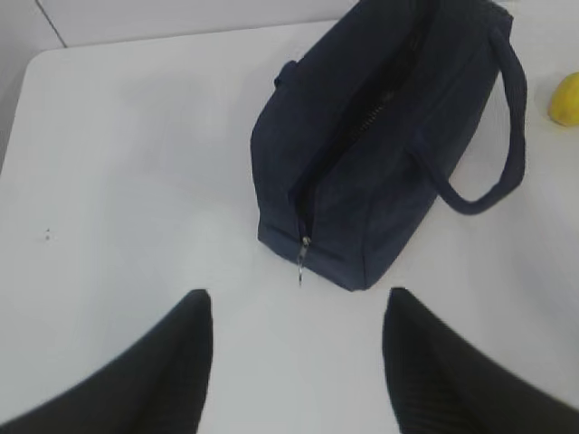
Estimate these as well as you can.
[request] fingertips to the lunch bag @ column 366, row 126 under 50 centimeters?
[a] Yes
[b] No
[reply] a
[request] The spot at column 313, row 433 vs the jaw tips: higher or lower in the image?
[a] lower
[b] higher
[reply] a
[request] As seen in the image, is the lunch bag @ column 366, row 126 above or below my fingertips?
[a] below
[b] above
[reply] b
